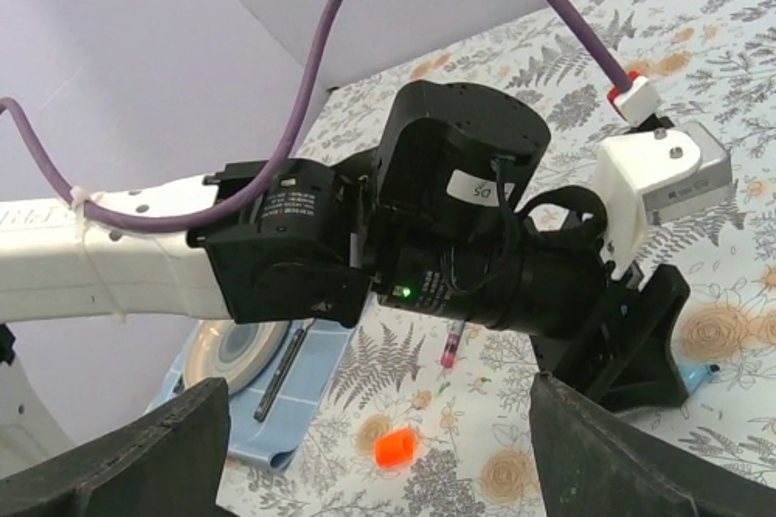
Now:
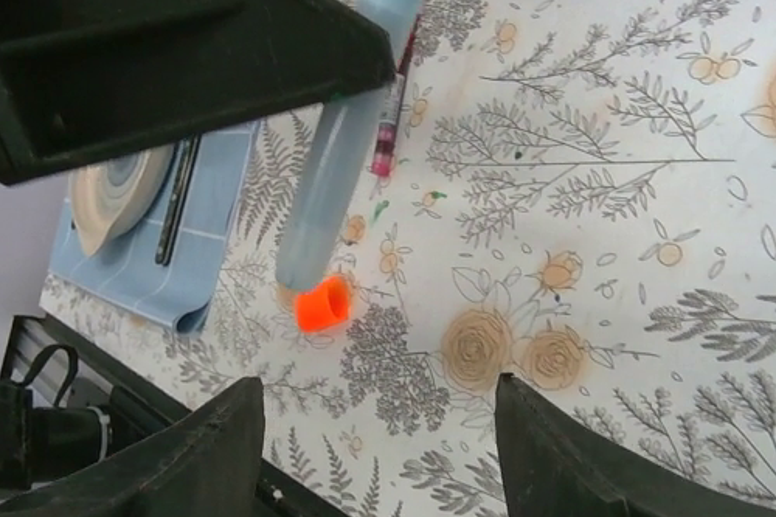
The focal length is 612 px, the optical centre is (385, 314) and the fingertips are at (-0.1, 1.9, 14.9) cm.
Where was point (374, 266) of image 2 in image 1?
[436, 423]
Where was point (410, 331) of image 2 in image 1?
[459, 465]
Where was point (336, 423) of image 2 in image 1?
out of view
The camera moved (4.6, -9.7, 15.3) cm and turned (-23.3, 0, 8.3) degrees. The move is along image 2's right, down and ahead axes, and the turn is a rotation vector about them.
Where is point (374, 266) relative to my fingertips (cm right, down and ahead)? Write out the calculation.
Match in image 1: (436, 423)
Lens distortion: small
Without the rotation = (436, 423) rotated by (23.3, 0, -8.3) degrees = (434, 163)
Shift in y = 163 − 266 = -103 px
Pixels from centre = 163 − 314 = -151 px
Depth = (focal length × move down − pixels from centre × move ahead) ÷ shift = (612 × (-9.7) − (-151) × 15.3) ÷ (-103) = (-5936.4 − (-2310.3)) ÷ (-103) = -3626.1 ÷ (-103) = 35.2 cm
Right of the camera = (x − centre x) × depth ÷ focal length = (374 − 385) × 35.2 ÷ 612 = -0.6 cm
Down from the camera = (y − centre y) × depth ÷ focal length = (266 − 314) × 35.2 ÷ 612 = -2.8 cm
Offset = (right, down, depth) − fingertips = (-0.6, -2.8, 35.2) − (-0.1, 1.9, 14.9) = (-0.5, -4.7, 20.3) cm
Would closing now pinch that exact spot? no
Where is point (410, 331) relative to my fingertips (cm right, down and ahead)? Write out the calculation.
Match in image 1: (459, 465)
Lens distortion: small
Without the rotation = (459, 465) rotated by (23.3, 0, -8.3) degrees = (461, 201)
Shift in y = 201 − 331 = -130 px
Pixels from centre = 201 − 314 = -113 px
Depth = (focal length × move down − pixels from centre × move ahead) ÷ shift = (612 × (-9.7) − (-113) × 15.3) ÷ (-130) = (-5936.4 − (-1728.9)) ÷ (-130) = -4207.5 ÷ (-130) = 32.4 cm
Right of the camera = (x − centre x) × depth ÷ focal length = (410 − 385) × 32.4 ÷ 612 = 1.3 cm
Down from the camera = (y − centre y) × depth ÷ focal length = (331 − 314) × 32.4 ÷ 612 = 0.9 cm
Offset = (right, down, depth) − fingertips = (1.3, 0.9, 32.4) − (-0.1, 1.9, 14.9) = (1.4, -1.0, 17.5) cm
Would closing now pinch that exact spot? no
